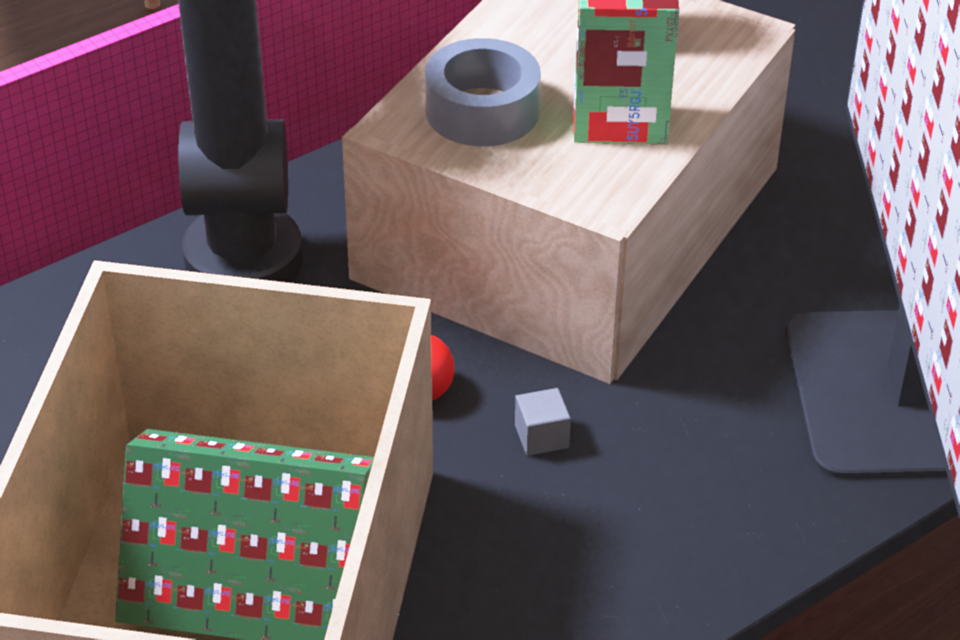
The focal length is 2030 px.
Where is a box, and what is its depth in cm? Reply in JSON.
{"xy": [624, 70], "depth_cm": 190.3}
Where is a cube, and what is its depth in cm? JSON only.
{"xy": [542, 421], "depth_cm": 188.8}
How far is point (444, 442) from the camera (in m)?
1.926
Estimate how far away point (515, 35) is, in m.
2.094
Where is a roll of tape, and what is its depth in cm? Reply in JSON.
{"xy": [482, 111], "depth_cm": 193.0}
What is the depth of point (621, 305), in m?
1.920
